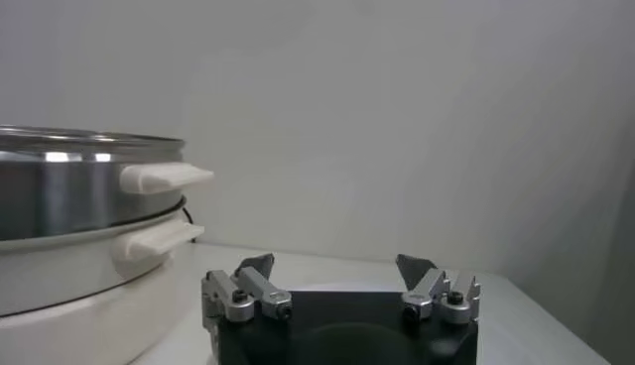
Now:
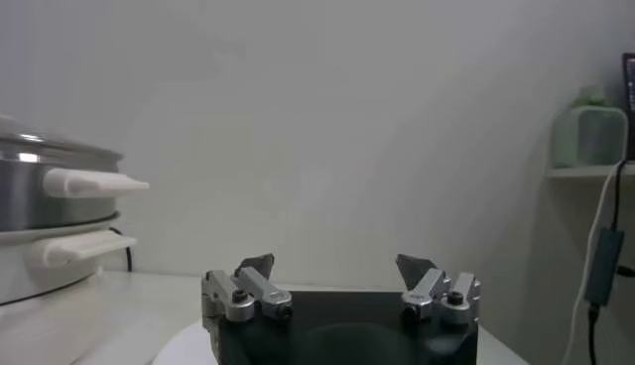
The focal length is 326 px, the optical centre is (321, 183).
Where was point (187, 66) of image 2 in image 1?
[238, 37]
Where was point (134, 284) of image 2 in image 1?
[197, 256]
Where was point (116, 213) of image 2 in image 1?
[183, 199]
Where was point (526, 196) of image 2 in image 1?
[615, 173]
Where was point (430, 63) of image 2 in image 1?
[507, 20]
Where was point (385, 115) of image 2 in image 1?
[451, 83]
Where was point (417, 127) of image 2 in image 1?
[487, 95]
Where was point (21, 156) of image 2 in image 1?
[97, 156]
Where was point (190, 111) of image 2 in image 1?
[244, 85]
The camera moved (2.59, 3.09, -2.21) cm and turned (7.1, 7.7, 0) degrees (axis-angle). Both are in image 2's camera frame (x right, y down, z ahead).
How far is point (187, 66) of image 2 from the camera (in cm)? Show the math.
In image 1: (238, 37)
Lens distortion: small
With the camera's turn undone = (238, 37) rotated by (-7.1, -7.7, 0) degrees = (195, 78)
Shift in y = 78 - 66 = 12 px
Pixels from centre = 78 - 183 = -105 px
Depth = (focal length * move down - pixels from centre * move ahead) / shift = (326 * 3.09 - (-105) * (-2.21)) / 12 = (1007.34 - 232.05) / 12 = 775.29 / 12 = 64.6 cm
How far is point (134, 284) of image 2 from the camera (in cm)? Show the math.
In image 1: (197, 256)
Lens distortion: small
With the camera's turn undone = (197, 256) rotated by (-7.1, -7.7, 0) degrees = (138, 306)
Shift in y = 306 - 284 = 22 px
Pixels from centre = 306 - 183 = 123 px
Depth = (focal length * move down - pixels from centre * move ahead) / shift = (326 * 3.09 - 123 * (-2.21)) / 22 = (1007.34 - (-271.83)) / 22 = 1279.17 / 22 = 58.1 cm
